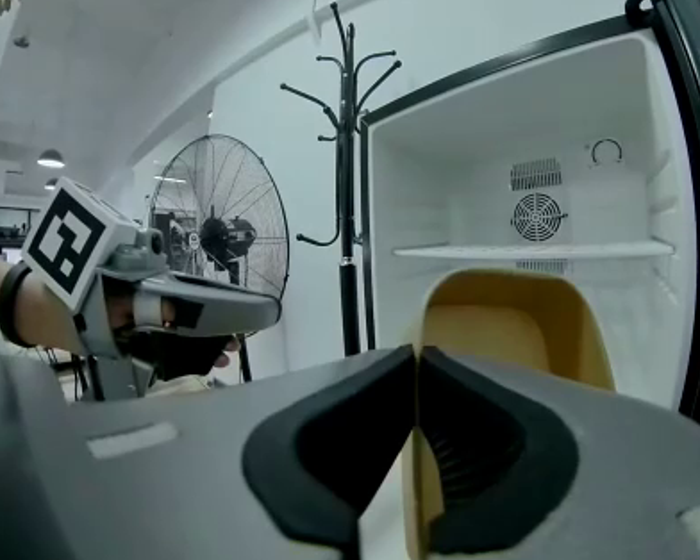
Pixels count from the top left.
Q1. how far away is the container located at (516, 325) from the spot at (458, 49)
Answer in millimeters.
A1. 942 millimeters

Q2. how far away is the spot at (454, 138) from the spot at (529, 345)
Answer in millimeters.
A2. 341 millimeters

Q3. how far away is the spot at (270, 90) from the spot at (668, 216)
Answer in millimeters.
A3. 1594 millimeters

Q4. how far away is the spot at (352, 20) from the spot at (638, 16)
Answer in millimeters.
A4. 1237 millimeters

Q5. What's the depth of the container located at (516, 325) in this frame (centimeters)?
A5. 14.7 centimeters

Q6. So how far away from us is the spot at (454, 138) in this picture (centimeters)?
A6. 35.5 centimeters

